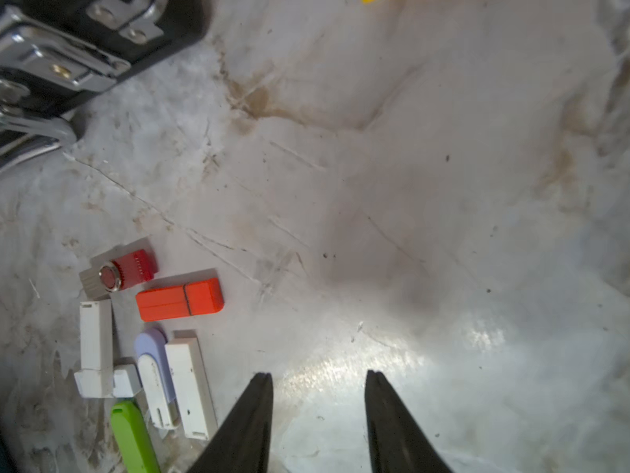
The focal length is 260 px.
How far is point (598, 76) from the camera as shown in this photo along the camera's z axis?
86mm

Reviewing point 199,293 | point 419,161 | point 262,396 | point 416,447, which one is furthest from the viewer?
point 199,293

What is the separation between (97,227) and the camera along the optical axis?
0.558 feet

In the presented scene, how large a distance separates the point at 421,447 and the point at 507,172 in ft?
0.298

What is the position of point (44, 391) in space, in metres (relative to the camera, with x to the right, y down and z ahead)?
(-0.216, 0.116, 0.216)

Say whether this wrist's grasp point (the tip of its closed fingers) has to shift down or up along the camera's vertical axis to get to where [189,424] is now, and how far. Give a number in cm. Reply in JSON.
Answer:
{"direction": "down", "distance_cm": 5.4}

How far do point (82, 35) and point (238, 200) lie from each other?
0.269 ft

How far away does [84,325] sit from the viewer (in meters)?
0.173

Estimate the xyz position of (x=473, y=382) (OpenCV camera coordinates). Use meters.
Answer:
(0.068, 0.058, 0.112)

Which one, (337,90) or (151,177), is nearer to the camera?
(337,90)

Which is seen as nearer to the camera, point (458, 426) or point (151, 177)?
point (458, 426)

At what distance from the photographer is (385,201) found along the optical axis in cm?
11.3

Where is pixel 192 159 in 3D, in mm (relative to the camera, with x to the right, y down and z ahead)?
(-64, -38, 140)

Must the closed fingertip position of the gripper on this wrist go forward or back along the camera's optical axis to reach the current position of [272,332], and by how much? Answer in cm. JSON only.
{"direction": "forward", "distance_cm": 4.6}

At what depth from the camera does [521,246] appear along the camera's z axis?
0.100 metres

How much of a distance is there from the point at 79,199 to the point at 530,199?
0.241 m

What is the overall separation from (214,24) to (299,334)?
14.6 centimetres

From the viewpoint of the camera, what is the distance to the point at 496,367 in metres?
0.109

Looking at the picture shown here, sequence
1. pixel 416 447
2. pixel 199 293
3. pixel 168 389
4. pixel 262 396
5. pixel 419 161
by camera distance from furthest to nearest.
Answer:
pixel 168 389 → pixel 199 293 → pixel 419 161 → pixel 262 396 → pixel 416 447

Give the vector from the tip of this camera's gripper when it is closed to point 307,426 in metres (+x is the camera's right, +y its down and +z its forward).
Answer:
(-0.007, 0.045, 0.047)

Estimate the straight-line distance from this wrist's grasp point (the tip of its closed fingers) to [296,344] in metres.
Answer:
0.044

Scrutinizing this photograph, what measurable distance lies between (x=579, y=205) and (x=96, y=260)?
25.1 centimetres

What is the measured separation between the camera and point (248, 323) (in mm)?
145

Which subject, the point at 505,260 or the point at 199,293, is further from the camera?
the point at 199,293

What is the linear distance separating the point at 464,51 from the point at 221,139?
0.110 m

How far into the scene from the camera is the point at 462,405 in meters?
0.115

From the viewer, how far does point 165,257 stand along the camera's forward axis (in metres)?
0.156
